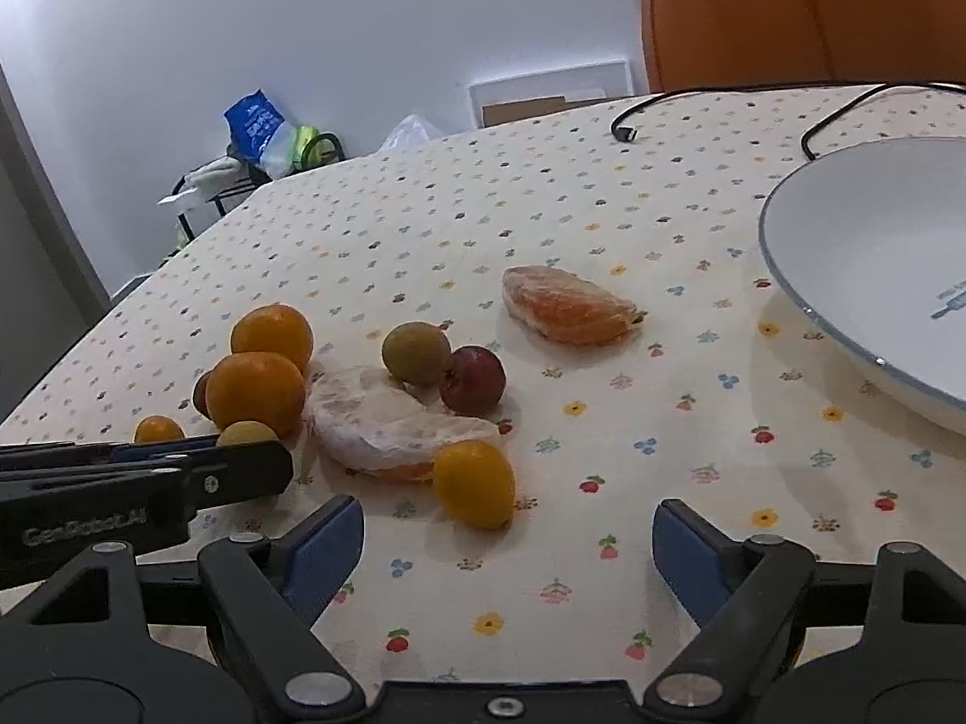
The true width of the small orange fruit at x=476, y=483 is 0.024 m.
From the white bowl at x=912, y=272 to the small orange fruit at x=476, y=483 it is 0.187 m.
